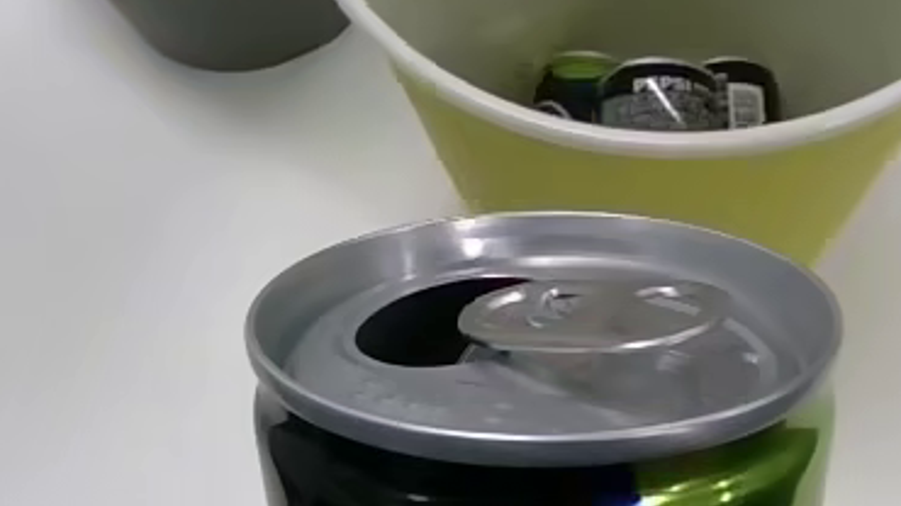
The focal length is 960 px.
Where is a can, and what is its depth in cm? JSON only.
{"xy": [644, 91], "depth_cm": 42.3}
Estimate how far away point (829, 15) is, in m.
0.399
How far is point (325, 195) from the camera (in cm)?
48.2
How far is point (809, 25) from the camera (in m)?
0.412
